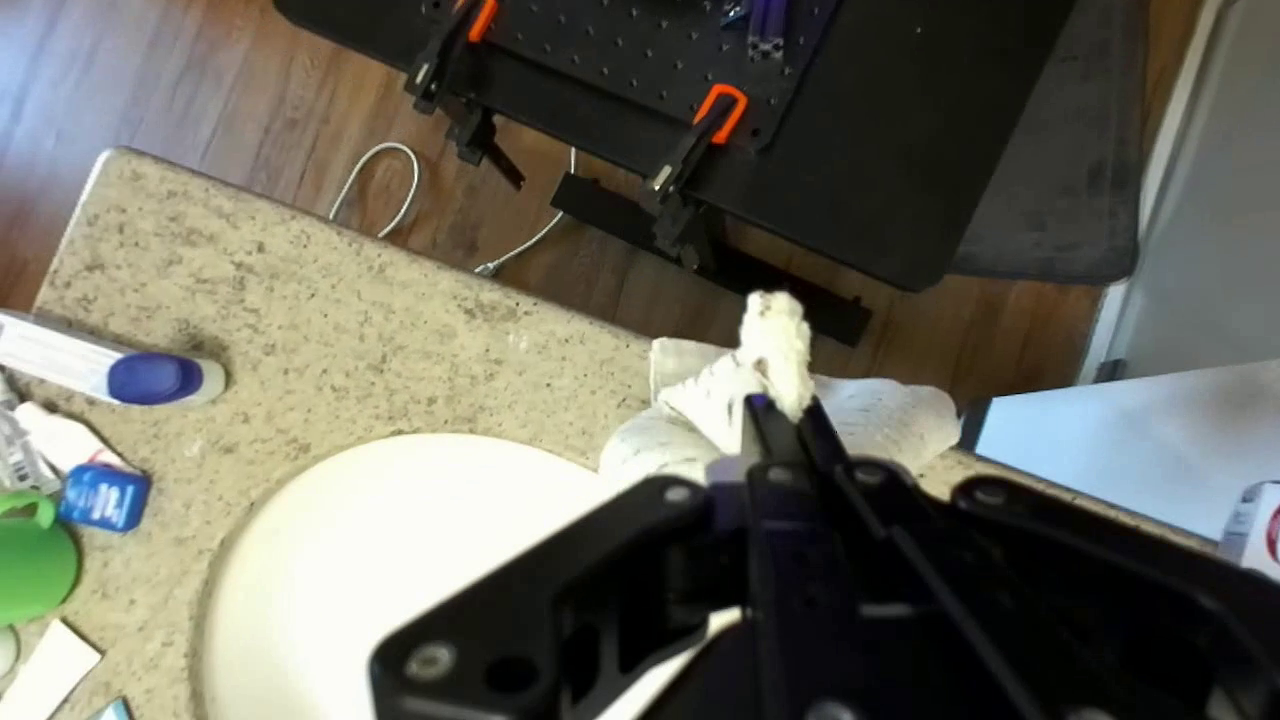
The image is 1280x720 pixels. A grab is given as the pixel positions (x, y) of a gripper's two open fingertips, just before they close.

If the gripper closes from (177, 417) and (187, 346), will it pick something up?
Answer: Yes

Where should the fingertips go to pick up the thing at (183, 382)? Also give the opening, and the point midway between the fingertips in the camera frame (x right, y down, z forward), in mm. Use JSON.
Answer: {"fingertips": [[171, 421], [172, 342]], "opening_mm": 55, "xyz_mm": [-333, 14, 516]}

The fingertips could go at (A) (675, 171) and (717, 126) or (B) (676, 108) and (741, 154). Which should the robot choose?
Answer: B

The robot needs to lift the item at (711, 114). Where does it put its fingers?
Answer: [[674, 139], [715, 161]]

